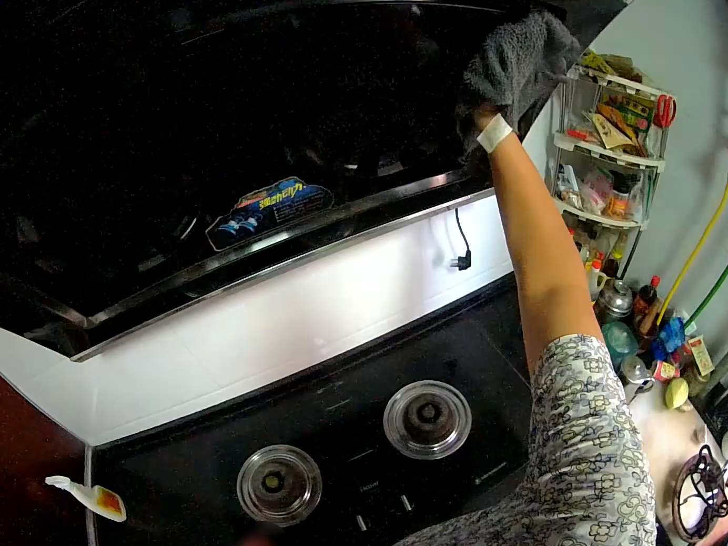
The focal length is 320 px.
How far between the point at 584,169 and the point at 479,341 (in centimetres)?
66.4

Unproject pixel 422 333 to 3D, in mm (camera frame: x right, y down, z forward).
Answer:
(178, 182, 965)

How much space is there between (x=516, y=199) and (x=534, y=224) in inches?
1.32

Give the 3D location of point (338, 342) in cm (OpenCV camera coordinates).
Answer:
(-6.6, 18.6, 84.4)

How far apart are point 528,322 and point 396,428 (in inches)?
22.36

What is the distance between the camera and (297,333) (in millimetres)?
761

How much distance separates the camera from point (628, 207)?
72.1 centimetres

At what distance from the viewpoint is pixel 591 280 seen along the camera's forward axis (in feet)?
2.703

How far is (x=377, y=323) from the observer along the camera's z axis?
0.859 metres

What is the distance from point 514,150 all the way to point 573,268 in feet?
0.453

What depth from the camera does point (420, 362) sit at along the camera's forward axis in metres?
1.002

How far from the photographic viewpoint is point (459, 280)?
89.2cm

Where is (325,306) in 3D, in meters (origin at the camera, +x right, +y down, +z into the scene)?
(-0.090, 0.076, 0.742)

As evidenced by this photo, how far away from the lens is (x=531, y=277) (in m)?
0.279

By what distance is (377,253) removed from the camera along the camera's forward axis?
2.394ft

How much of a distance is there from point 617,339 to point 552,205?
30.23 inches

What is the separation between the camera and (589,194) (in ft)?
2.484

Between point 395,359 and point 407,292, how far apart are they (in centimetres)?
25.6
